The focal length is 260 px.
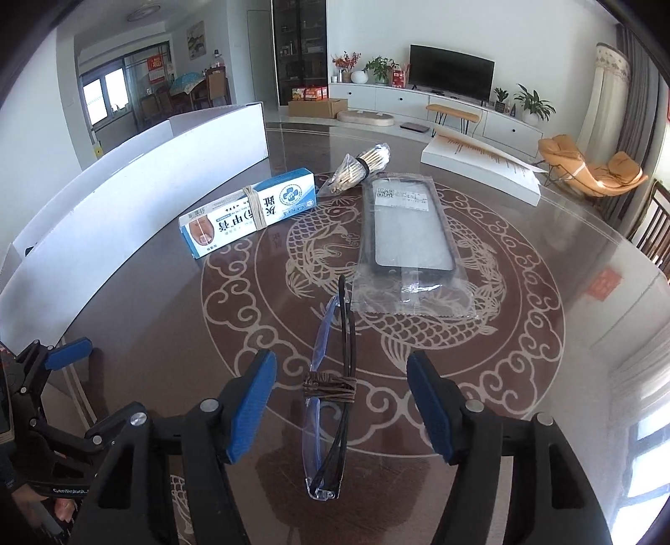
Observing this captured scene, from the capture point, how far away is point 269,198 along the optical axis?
0.235 m

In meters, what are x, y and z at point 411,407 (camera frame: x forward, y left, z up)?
(0.142, -0.045, -0.073)

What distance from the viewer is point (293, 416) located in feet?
0.461

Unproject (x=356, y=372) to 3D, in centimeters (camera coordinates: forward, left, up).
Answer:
(15.9, -1.1, -5.4)

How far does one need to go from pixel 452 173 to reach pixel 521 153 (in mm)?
2518

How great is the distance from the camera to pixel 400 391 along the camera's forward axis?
0.490ft

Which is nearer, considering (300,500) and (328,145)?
(300,500)

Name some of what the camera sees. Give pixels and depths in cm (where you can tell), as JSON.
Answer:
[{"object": "clear bag", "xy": [408, 234]}, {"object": "flat white box", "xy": [481, 167], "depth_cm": 32.2}, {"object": "blue-and-white ointment box", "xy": [247, 209], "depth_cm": 23.0}, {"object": "glass-topped table", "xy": [565, 335]}]

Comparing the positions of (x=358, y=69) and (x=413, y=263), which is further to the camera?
(x=358, y=69)

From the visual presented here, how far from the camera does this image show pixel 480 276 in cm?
21.0

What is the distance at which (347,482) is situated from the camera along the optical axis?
0.374ft

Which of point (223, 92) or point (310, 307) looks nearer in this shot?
point (310, 307)

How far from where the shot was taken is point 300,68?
239.7 centimetres

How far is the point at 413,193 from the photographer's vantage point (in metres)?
0.276

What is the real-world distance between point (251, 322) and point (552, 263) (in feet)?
1.053

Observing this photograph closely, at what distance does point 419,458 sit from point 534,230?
30.8cm

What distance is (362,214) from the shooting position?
25.6cm

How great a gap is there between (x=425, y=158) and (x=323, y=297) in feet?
1.017
